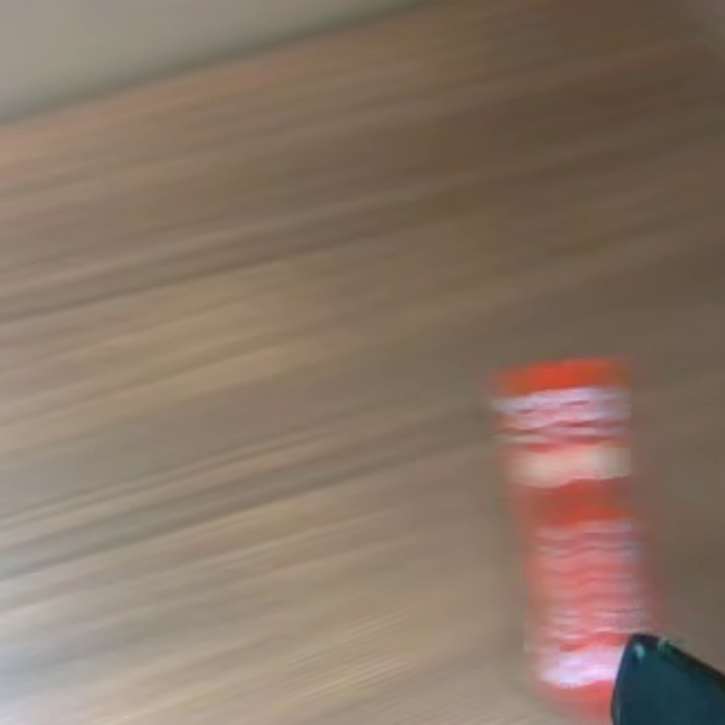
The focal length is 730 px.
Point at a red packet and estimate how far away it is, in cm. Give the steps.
Position in the image: (565, 421)
Opposite edges: (555, 363), (600, 716)
Size in pixels = sqrt((600 - 555)^2 + (716 - 363)^2) = 356 px
Physical size: about 15.1 cm
Depth = focal length * physical size / size in pixels = 730 * 15.1 / 356 = 31.0 cm
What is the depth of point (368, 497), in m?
0.319
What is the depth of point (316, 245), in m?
0.363
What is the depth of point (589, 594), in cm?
30.2
